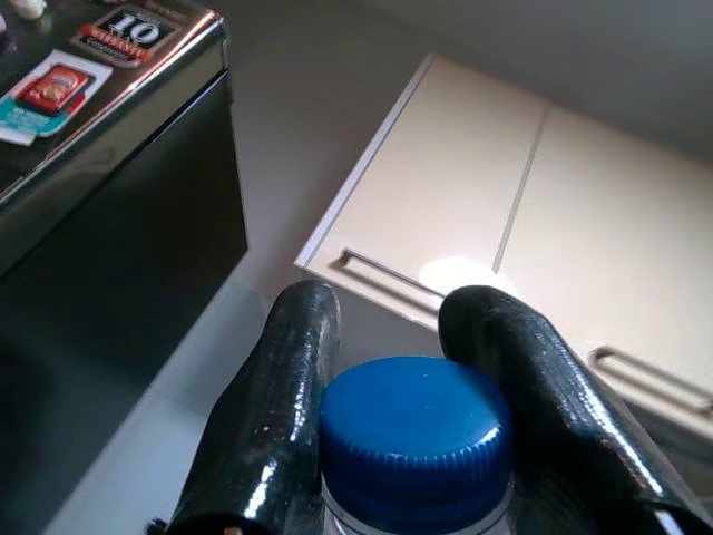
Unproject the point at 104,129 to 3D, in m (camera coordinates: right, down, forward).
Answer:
(-0.247, -0.130, 0.440)

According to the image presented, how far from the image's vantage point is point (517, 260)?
77.0cm

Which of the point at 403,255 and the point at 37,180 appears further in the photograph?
the point at 403,255

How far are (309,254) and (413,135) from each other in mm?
345

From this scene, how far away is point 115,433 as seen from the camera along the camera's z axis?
82.5 cm

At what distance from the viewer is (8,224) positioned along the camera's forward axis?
39.3 cm

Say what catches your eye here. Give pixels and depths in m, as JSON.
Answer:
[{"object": "bottle", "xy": [414, 439], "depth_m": 0.061}]

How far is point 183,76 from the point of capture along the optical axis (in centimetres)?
51.2

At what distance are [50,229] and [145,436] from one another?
569mm

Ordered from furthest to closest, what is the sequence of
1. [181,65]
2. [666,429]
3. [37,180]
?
[666,429], [181,65], [37,180]

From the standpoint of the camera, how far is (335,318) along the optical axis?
0.296 feet

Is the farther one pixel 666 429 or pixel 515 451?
pixel 666 429

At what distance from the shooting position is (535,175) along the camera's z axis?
34.46 inches

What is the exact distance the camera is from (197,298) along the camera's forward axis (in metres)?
0.87

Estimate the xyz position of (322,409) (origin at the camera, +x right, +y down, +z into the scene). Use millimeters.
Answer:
(-5, 22, 66)

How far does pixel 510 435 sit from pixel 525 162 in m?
0.91

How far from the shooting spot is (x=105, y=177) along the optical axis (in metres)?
0.48
